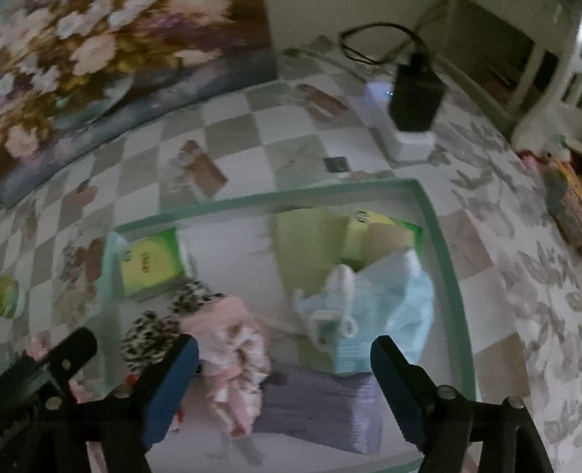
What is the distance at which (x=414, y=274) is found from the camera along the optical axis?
155 mm

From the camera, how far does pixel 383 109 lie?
268 millimetres

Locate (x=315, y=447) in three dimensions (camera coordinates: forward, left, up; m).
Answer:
(0.156, -0.021, -0.159)

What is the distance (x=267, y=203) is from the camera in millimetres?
229

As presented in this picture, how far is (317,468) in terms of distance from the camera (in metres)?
0.147

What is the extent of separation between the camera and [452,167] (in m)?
0.266

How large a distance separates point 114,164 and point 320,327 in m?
0.341

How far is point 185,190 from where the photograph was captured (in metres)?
0.266

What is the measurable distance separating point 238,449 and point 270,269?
0.154 m

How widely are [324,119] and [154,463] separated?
40.6 cm

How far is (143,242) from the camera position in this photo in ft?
0.701

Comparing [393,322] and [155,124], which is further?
[155,124]

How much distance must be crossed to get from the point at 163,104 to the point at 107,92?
94 mm

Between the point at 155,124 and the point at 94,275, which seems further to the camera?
the point at 155,124

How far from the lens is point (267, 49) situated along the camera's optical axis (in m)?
0.313

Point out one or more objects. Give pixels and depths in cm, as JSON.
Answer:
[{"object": "light green cloth", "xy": [307, 236], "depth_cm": 22.0}, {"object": "leopard-print scrunchie", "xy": [155, 332], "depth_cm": 16.2}, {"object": "pink patterned cloth", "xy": [233, 350], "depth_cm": 14.6}, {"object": "purple pack", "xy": [320, 406], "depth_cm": 15.1}, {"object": "white block", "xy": [411, 147], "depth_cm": 25.3}, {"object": "pale blue face mask", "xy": [381, 306], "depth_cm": 15.6}]

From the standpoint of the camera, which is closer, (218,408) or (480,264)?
(218,408)

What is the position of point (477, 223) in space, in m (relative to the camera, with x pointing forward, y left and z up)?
(0.232, -0.196, 0.019)
